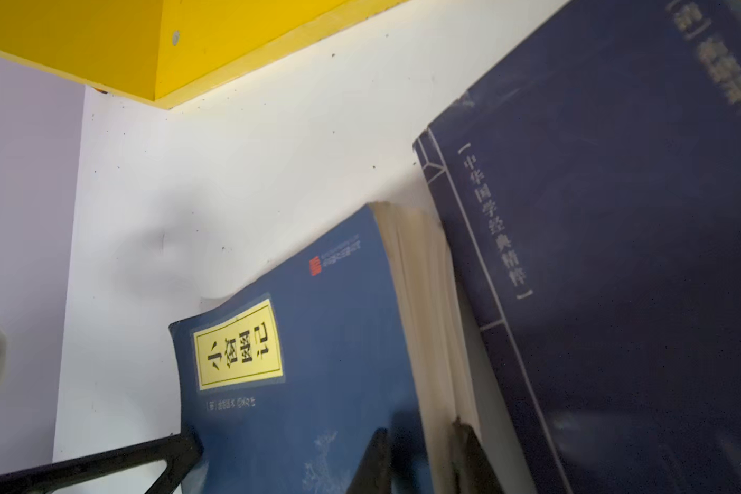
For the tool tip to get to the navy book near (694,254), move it 58 mm right, 52 mm up and 5 mm forward.
